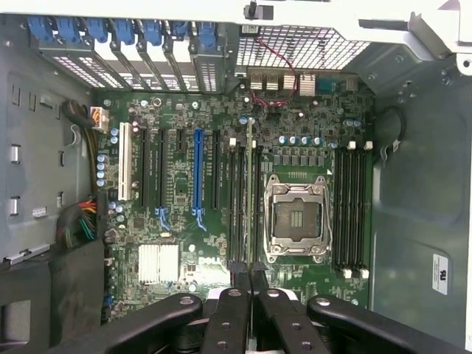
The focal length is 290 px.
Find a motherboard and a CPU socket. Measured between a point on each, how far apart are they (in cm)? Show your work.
Motherboard: at (215, 181), depth ≈ 33.2 cm
CPU socket: at (297, 228), depth ≈ 33.8 cm
Difference across the image ≈ 11.0 cm
Depth difference = 33.8 - 33.2 = 0.6 cm
Total distance = sqrt(difference across the image^2 + depth difference^2) = sqrt(11.0^2 + 0.6^2) = 11.0 cm
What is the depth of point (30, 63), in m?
0.22
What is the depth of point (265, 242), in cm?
33.8
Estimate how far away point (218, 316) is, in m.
0.09
